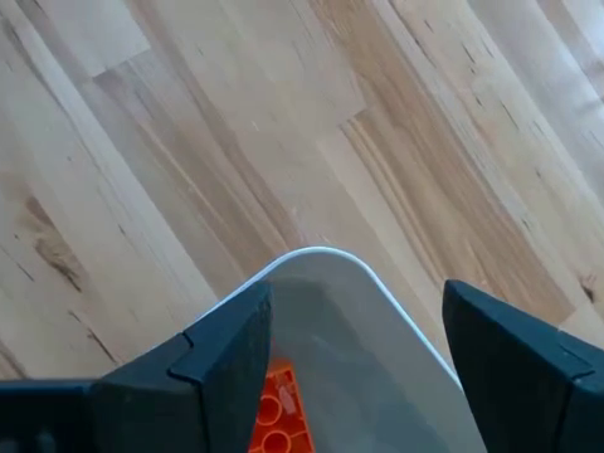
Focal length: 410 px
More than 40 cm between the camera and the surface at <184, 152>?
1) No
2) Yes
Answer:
1) No
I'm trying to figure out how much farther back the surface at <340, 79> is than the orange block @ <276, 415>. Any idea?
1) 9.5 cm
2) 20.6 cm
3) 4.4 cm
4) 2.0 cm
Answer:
3) 4.4 cm
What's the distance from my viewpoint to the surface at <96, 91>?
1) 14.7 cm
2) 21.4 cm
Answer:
2) 21.4 cm
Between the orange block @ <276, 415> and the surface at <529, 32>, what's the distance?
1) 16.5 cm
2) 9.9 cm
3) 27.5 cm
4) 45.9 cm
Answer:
3) 27.5 cm
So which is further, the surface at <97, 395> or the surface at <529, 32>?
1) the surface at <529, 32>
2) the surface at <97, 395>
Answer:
1) the surface at <529, 32>
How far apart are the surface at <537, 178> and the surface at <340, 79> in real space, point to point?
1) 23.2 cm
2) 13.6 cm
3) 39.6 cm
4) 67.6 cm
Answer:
2) 13.6 cm
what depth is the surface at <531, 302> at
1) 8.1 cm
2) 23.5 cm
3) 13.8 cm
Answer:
2) 23.5 cm
